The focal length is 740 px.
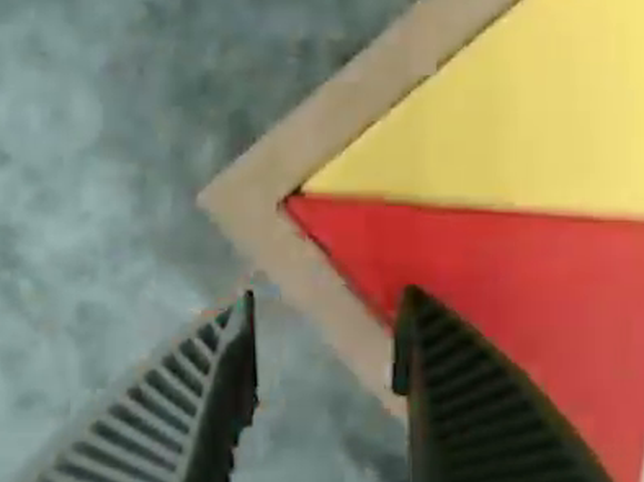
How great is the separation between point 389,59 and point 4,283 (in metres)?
0.09

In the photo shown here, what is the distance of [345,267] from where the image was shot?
0.411 ft

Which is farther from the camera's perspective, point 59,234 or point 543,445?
point 59,234

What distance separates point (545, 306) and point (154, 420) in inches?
2.71

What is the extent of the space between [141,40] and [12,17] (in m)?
0.02

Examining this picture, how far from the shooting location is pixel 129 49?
12.8 centimetres

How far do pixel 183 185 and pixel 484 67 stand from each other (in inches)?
2.23

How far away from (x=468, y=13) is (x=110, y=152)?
67 millimetres

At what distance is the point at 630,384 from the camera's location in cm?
12.9

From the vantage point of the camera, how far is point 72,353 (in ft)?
0.48

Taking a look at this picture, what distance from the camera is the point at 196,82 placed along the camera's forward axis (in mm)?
128

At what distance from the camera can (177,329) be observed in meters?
0.14

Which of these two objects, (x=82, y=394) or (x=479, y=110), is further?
(x=82, y=394)

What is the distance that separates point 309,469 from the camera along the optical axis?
0.15 meters

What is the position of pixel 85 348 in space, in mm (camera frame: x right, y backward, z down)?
(-46, -146, 21)

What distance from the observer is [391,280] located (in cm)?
12.6

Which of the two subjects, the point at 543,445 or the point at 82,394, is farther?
the point at 82,394

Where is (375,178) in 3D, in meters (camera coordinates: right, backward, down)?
(0.009, -0.121, -0.010)

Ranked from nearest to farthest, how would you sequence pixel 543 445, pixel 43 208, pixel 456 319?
1. pixel 543 445
2. pixel 456 319
3. pixel 43 208

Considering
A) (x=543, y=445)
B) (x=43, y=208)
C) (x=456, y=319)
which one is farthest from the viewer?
(x=43, y=208)

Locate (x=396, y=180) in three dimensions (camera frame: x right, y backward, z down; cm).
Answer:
(1.2, -12.1, -1.0)

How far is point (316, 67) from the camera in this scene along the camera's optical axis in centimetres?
12.6

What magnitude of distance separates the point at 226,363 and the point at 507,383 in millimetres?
41
